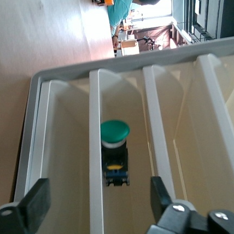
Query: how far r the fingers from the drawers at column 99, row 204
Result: 4.4 centimetres
